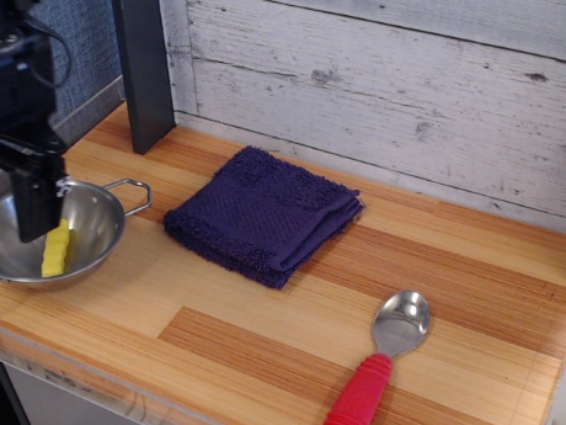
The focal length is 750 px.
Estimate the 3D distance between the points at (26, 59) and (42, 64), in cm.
1.2
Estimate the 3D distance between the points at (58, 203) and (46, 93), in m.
0.062
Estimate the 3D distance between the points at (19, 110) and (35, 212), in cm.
5.6
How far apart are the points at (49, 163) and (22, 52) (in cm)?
5.9
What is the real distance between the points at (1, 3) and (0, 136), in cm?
6.7
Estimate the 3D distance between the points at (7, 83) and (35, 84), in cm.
1.9
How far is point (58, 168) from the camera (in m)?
0.403
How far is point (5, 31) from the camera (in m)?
0.379
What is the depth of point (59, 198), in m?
0.430
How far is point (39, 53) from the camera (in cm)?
40.4
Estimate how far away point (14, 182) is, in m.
0.405
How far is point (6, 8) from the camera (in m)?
0.376
